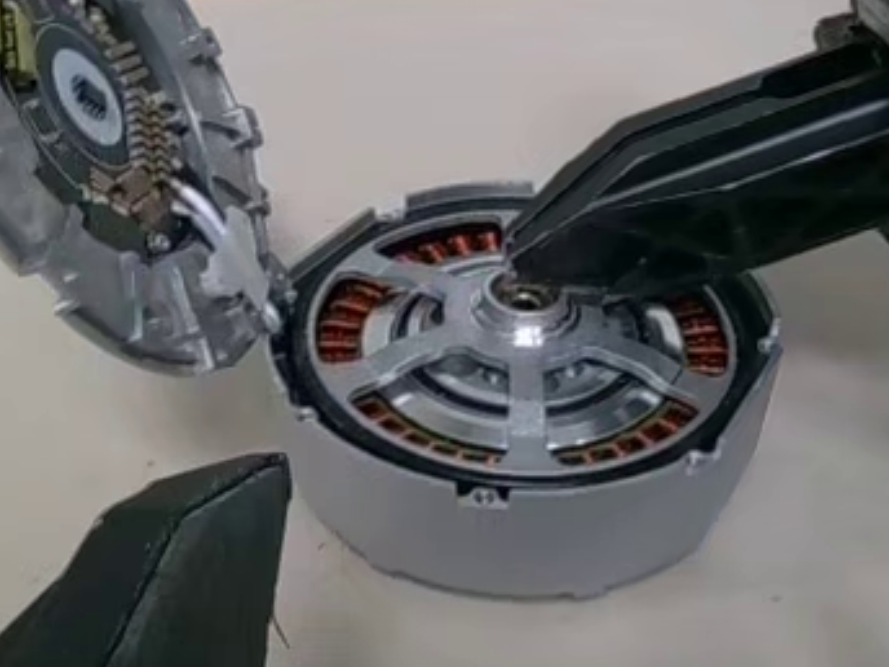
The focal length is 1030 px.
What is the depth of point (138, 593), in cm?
7.1
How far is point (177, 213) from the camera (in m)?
0.150
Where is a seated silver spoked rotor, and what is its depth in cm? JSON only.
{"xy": [523, 363], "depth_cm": 16.6}
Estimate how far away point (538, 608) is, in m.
0.167
